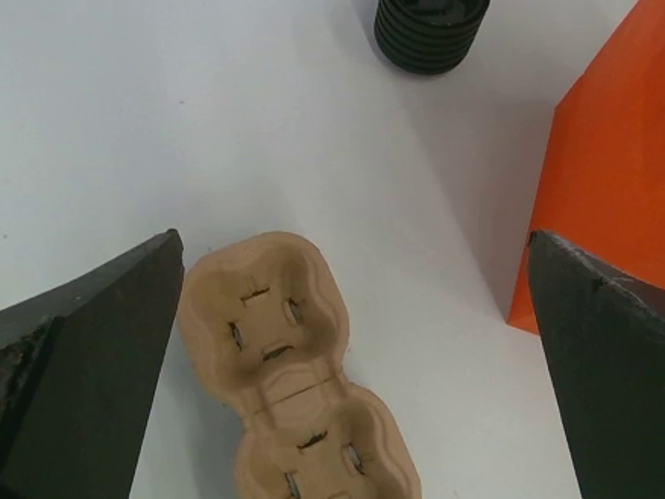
<question>Sharing only one half of the picture, left or right, which half would mostly show the black cup at (433, 3)?
[A] left [B] right</question>
<answer>B</answer>
<question>If I push the black cup at (433, 3) from its right side, will it move away from the centre or toward the centre of the photo?
[A] away from the centre [B] toward the centre</question>
<answer>B</answer>
